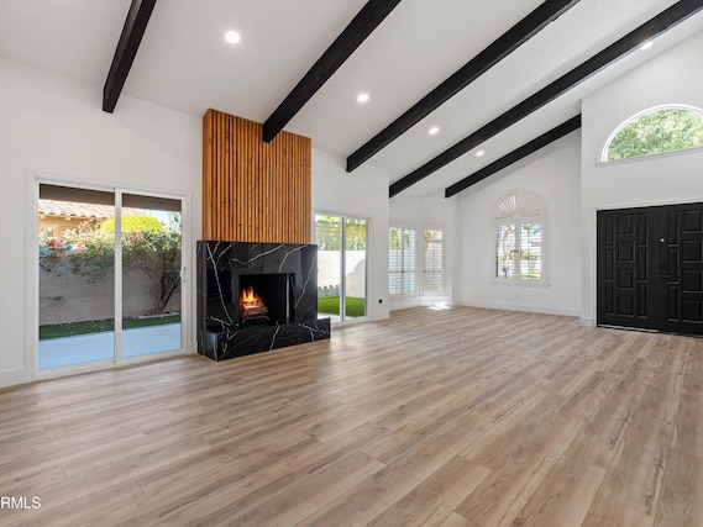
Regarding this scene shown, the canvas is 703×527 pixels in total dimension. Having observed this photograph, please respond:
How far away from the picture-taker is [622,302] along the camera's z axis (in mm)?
6481

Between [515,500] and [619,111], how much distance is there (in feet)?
24.1

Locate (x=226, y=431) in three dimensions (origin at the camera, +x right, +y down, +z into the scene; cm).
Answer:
(-92, 123, 260)

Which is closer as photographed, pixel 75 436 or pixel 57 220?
pixel 75 436

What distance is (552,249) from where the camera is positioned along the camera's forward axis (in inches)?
323

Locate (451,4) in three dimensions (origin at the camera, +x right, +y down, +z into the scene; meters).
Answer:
(1.11, -2.89, 3.98)

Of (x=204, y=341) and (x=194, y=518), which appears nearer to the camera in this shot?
(x=194, y=518)

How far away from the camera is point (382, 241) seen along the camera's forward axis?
7.49 m

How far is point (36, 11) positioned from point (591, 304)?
8757mm

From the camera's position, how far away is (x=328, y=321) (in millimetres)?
5722

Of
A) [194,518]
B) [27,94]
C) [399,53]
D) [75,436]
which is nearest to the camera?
[194,518]

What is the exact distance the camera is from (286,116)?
16.2ft

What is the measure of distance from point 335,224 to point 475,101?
3148 millimetres

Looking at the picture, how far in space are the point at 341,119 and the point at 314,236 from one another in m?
2.01

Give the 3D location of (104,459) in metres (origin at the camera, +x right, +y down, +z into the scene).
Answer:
(-1.57, 1.24, 2.23)

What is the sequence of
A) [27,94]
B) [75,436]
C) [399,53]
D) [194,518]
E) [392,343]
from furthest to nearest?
[392,343] → [399,53] → [27,94] → [75,436] → [194,518]

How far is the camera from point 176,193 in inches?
184

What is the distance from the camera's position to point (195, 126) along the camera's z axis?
16.0 feet

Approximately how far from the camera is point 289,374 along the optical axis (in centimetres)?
391

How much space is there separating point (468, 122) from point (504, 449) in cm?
574

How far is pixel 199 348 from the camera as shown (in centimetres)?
483

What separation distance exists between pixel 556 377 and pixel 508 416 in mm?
1356
